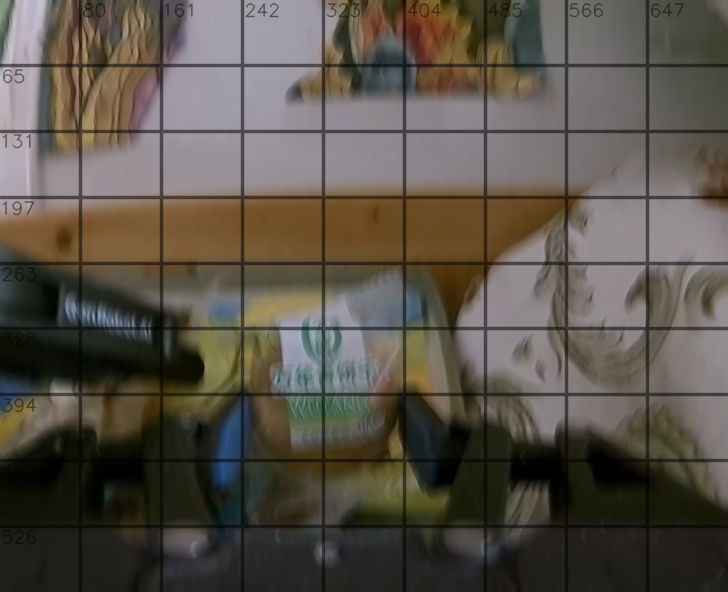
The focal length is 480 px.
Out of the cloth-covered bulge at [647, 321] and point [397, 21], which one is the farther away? Point [397, 21], I'd say.
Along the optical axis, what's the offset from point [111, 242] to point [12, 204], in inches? Just about 2.5in.
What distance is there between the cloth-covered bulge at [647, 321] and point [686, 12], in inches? Straight line: 16.3in.
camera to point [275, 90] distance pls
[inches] Point [275, 90] sits about 16.0in away.
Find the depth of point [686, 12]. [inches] Around 14.0in.
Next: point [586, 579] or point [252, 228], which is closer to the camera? The closer one is point [586, 579].
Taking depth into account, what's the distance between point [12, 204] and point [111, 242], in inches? 8.0in
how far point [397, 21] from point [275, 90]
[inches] Just about 5.1in.
